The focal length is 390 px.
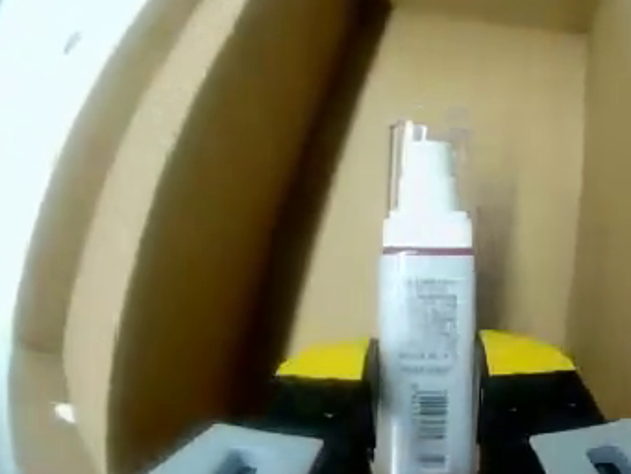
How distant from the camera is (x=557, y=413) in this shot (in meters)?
0.062

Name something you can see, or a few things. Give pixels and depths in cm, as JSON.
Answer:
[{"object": "shoe box", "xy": [191, 260], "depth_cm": 14.5}, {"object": "spray bottle", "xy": [426, 317], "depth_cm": 10.4}]

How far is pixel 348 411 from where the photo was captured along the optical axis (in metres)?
0.078

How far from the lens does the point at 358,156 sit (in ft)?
0.654

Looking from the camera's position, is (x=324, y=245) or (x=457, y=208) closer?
(x=457, y=208)

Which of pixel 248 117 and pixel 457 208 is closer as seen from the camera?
pixel 457 208

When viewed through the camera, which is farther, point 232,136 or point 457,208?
point 232,136

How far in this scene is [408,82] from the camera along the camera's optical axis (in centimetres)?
20.0

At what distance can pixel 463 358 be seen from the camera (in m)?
0.099

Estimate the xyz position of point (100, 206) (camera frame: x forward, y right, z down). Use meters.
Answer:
(0.235, -0.147, -0.012)

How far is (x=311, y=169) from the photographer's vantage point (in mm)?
204

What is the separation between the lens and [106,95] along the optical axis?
0.766ft

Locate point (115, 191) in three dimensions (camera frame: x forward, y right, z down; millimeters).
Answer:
(231, -132, -22)

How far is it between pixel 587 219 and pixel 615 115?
4.9 cm

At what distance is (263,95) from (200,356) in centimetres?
11.4

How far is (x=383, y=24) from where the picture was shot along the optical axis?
21.3 centimetres

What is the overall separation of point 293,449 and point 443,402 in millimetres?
51

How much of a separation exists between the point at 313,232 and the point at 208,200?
65 millimetres
